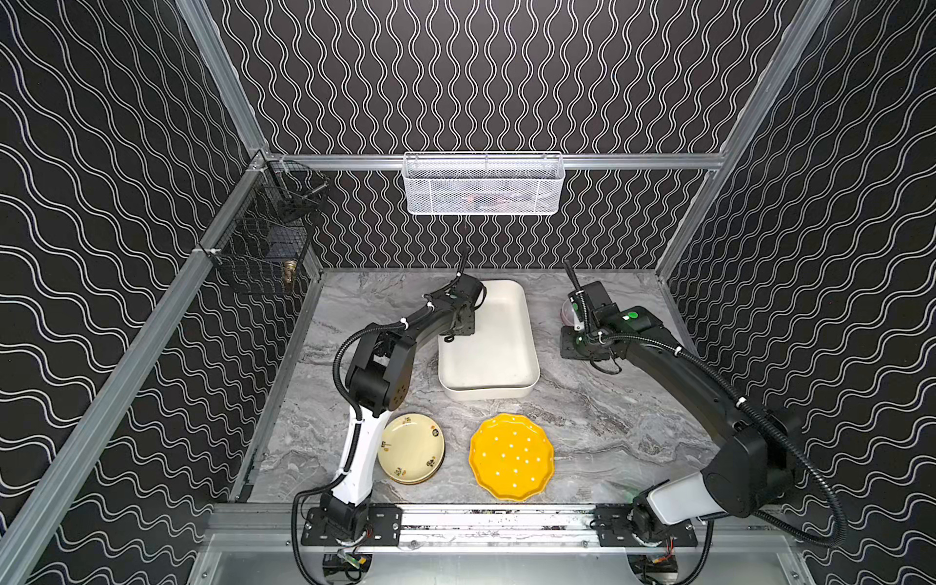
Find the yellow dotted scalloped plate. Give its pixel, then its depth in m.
(515, 444), 0.859 m
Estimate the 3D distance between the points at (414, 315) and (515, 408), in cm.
40.3
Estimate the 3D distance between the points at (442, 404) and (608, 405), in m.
0.42
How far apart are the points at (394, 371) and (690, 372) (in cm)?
43.1
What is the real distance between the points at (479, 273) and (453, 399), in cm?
46.6
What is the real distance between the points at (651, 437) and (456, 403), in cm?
48.2
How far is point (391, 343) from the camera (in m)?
0.62
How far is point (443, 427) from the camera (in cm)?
89.8
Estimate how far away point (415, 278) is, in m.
1.21
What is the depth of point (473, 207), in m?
0.92
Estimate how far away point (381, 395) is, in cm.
58.5
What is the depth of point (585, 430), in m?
0.89
